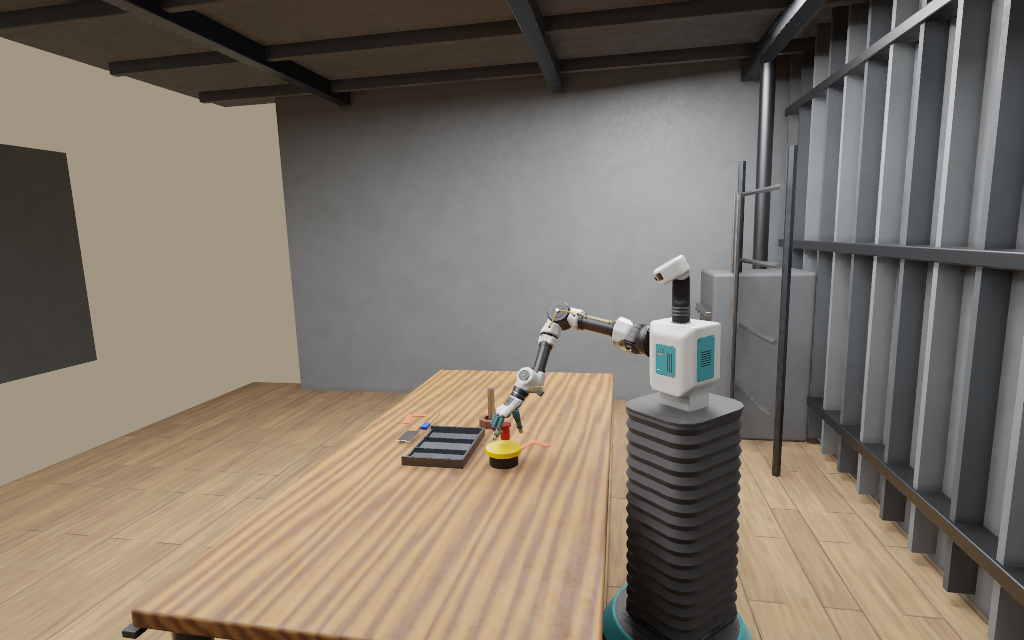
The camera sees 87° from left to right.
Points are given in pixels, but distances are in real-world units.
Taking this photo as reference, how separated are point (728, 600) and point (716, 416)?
740mm

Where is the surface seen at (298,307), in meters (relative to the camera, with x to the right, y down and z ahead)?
(-2.389, -0.140, 6.092)

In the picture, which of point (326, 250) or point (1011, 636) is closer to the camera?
point (1011, 636)

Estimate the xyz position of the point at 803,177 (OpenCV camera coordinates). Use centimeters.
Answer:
(244.3, -119.4, 456.1)

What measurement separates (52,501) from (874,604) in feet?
16.07

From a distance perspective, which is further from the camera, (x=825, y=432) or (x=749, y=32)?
(x=749, y=32)

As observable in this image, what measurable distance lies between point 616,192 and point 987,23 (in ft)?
10.08

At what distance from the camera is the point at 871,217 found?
3394 mm

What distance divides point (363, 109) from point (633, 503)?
196.22 inches

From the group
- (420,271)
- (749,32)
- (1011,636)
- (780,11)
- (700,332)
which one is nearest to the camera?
(700,332)

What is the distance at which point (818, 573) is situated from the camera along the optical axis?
106.07 inches

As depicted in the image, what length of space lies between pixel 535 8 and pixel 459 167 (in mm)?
2230

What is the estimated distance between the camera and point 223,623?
123.8cm

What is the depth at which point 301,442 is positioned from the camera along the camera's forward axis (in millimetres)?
4622

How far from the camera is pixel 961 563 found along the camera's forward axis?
242.6 cm

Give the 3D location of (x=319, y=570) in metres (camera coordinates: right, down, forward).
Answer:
(-0.501, 0.652, 1.417)

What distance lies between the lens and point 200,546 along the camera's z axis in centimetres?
308.4

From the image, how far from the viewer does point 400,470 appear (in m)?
2.01

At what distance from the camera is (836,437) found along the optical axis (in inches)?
155.19

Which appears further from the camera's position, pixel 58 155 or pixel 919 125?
pixel 58 155

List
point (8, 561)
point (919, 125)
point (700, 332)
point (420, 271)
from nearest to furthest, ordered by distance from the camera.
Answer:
1. point (700, 332)
2. point (919, 125)
3. point (8, 561)
4. point (420, 271)

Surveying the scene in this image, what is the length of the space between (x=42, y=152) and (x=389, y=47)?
6.38m

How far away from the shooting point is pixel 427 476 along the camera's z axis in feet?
6.41
